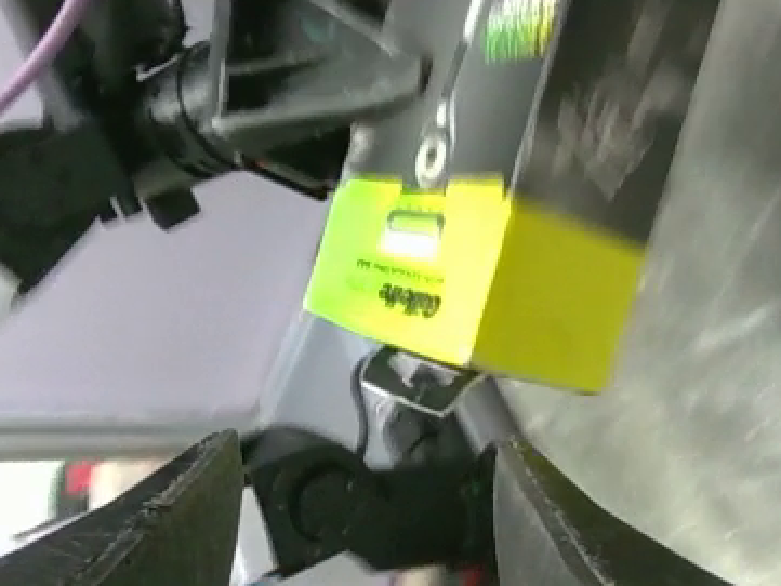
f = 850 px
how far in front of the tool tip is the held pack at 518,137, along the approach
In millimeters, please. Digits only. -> 110
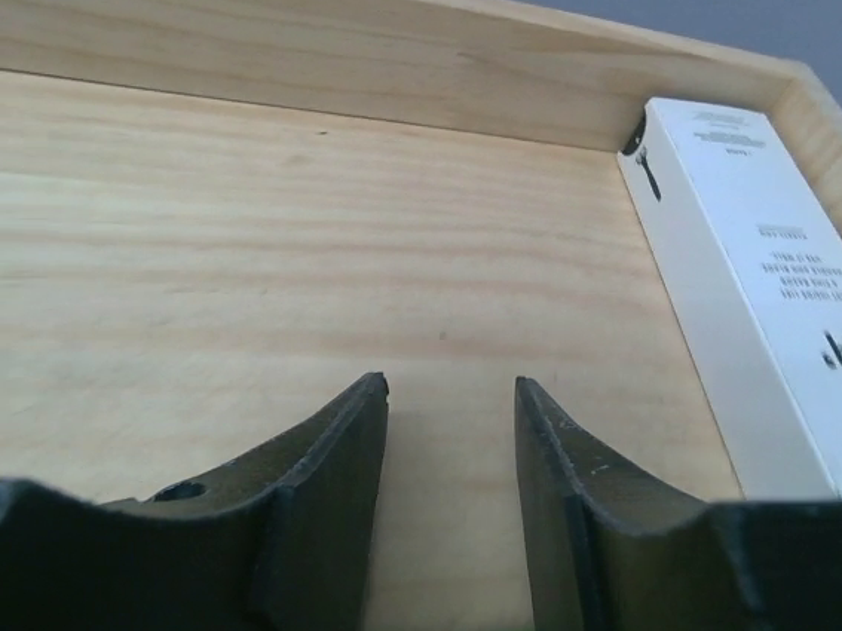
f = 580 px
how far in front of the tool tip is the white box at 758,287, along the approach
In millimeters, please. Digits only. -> 46
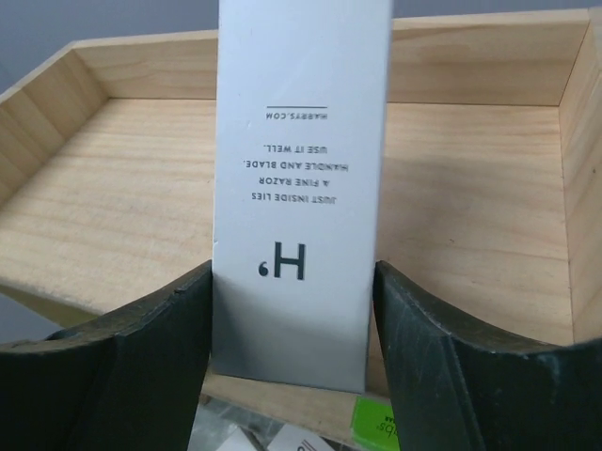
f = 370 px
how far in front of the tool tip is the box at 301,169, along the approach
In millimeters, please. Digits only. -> 10
